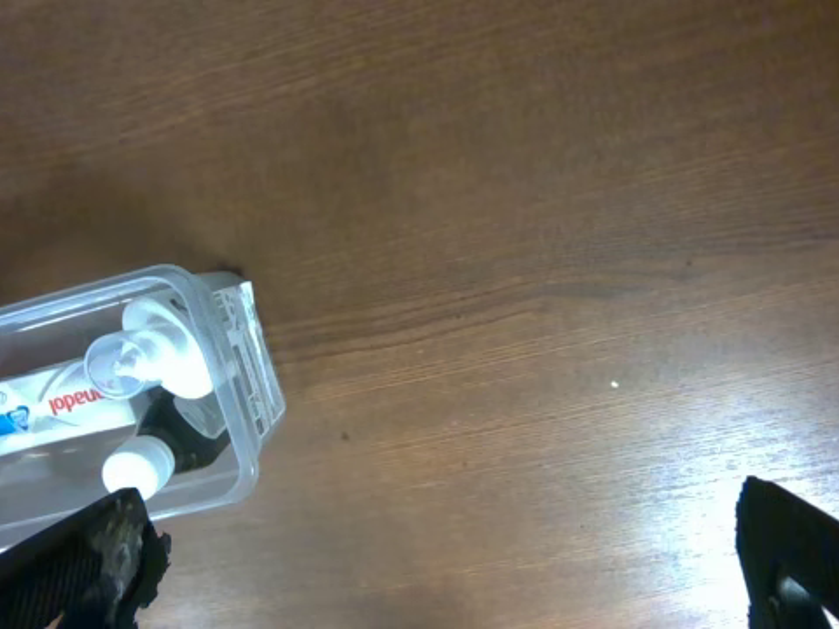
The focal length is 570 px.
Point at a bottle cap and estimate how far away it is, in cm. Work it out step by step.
Position in the image: (140, 462)
Edge pixels: (120, 448), (157, 490)
Size in pixels = sqrt((157 - 120)**2 + (490 - 448)**2) = 56 px
Actual size ~ 2.9 cm
Distance = focal length * actual size / size in pixels = 570 * 2.9 / 56 = 29.5 cm
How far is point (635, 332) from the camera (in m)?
0.373
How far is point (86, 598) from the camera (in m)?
0.080
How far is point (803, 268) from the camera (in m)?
0.358
